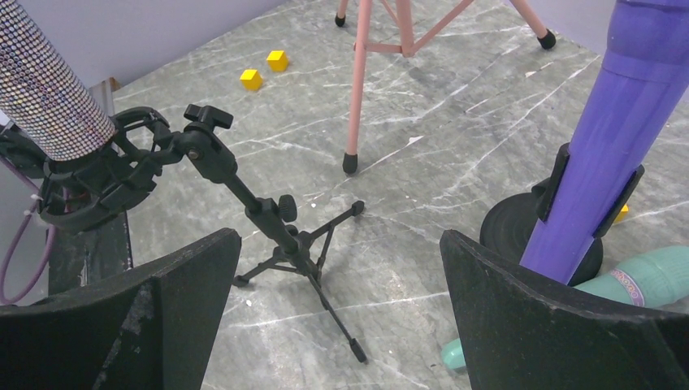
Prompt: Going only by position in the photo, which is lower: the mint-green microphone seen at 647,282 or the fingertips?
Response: The mint-green microphone seen at 647,282.

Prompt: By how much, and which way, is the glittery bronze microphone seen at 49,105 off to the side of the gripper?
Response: Left 0.153 m.

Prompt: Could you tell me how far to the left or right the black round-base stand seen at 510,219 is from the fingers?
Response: Right 0.177 m.

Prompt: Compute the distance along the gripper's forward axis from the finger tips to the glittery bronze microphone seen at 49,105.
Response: Roughly 0.071 m.

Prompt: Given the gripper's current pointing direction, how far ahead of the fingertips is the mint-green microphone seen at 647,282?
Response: Roughly 0.052 m.

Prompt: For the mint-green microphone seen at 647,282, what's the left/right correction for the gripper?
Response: Right 0.257 m.

